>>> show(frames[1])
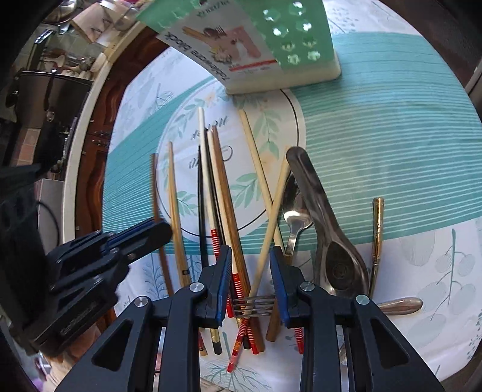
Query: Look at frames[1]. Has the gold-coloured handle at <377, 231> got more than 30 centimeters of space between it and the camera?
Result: no
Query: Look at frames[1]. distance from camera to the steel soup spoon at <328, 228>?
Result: ~11.9 centimeters
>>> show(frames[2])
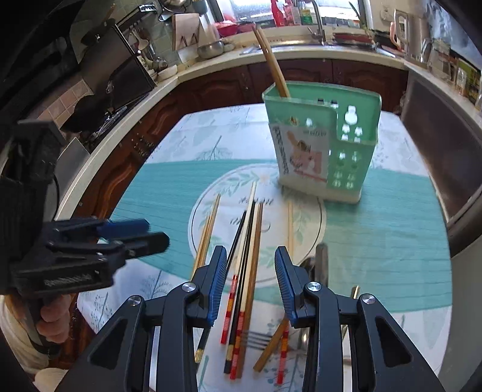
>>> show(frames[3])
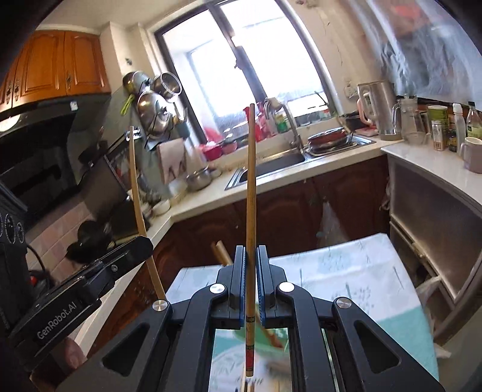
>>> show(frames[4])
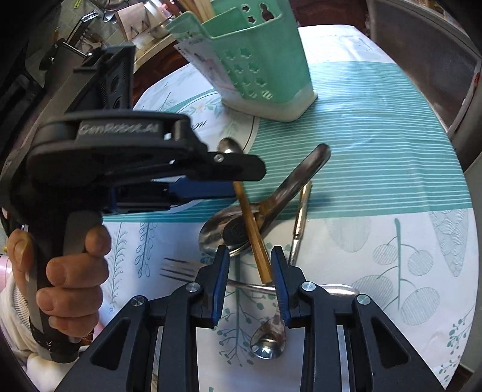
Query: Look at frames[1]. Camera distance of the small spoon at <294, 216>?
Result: ~16.1 centimeters
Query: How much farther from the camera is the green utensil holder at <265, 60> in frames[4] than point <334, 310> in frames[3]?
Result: 6.7 centimeters
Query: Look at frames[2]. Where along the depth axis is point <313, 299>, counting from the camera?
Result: ~7.4 centimeters
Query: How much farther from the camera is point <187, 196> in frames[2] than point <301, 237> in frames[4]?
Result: 17.2 centimeters
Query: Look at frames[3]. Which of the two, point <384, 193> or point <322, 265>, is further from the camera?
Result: point <384, 193>
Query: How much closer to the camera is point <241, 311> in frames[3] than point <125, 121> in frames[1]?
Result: 29.9 centimeters
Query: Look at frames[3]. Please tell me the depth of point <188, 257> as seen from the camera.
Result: ~118.5 centimeters
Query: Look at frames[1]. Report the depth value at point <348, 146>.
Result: ~15.1 centimeters
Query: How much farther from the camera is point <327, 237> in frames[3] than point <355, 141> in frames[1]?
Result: 90.1 centimeters
